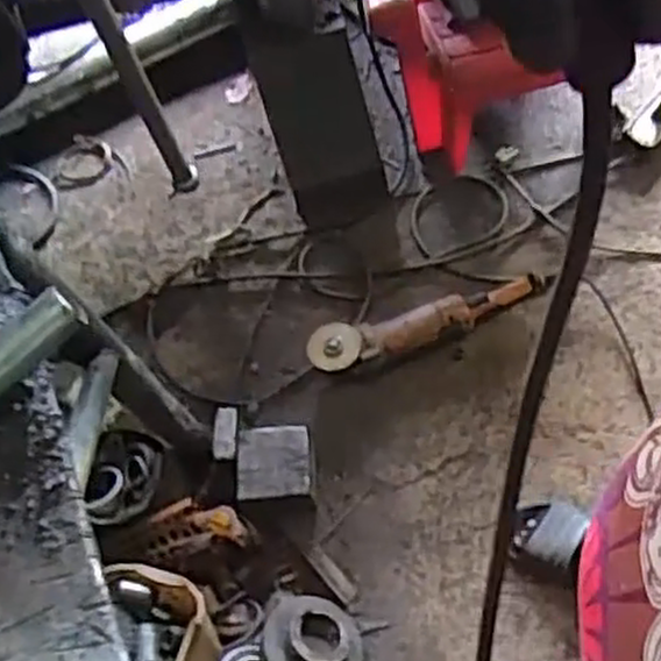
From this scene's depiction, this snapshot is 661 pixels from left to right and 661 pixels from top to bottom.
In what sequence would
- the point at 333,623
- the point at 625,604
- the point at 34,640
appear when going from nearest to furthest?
1. the point at 625,604
2. the point at 34,640
3. the point at 333,623

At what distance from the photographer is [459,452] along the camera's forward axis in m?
1.34

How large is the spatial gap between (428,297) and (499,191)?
0.23 meters

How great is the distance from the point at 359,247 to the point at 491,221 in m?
0.23

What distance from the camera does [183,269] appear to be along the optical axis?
149.5 centimetres

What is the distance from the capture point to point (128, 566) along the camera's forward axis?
115.9cm

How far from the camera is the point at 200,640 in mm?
1097

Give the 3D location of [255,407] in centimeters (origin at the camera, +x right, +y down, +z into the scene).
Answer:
(-11.0, 11.6, 137.7)

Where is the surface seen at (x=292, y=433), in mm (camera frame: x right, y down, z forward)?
(-50, 144, 1270)

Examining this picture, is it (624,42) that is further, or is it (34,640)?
(34,640)

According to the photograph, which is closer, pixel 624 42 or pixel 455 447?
pixel 624 42

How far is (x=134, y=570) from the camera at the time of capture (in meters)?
1.15

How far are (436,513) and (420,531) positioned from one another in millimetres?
35

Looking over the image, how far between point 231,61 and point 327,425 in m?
0.75

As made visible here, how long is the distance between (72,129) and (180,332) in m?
0.43

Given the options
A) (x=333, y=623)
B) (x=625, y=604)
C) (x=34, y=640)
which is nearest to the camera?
(x=625, y=604)

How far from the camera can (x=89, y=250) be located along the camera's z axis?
5.011 ft

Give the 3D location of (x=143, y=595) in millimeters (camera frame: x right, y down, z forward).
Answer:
(-229, 329, 1155)

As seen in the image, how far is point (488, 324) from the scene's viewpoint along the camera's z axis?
1.38 m

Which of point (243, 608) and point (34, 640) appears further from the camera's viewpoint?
point (243, 608)

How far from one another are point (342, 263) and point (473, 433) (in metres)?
0.35

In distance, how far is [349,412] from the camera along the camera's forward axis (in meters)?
1.36

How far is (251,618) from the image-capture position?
1.25 metres
